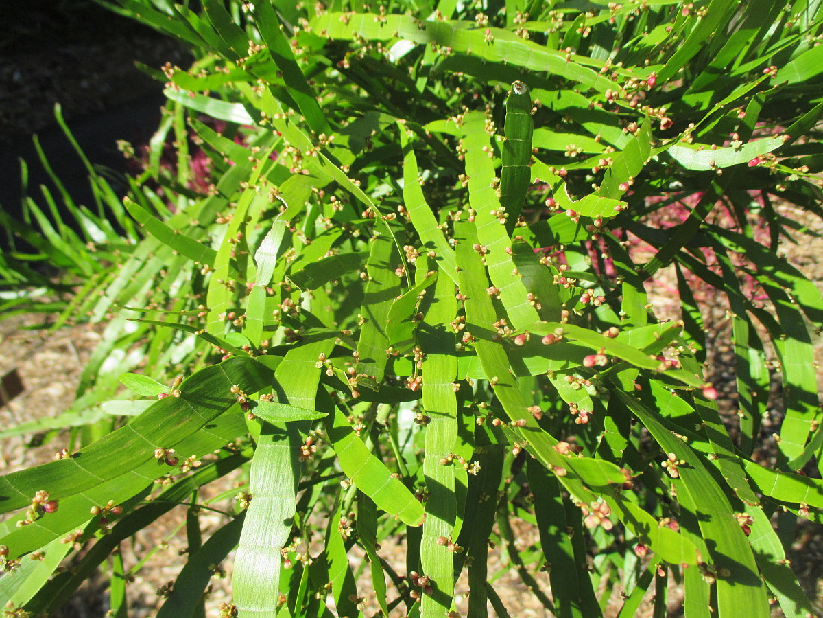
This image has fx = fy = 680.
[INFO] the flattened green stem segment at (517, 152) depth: 14.7 inches.
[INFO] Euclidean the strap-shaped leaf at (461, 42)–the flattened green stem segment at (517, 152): 3.8 inches.
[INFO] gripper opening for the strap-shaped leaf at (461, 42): 0.6 inches.
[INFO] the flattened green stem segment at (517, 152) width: 0.6 inches.
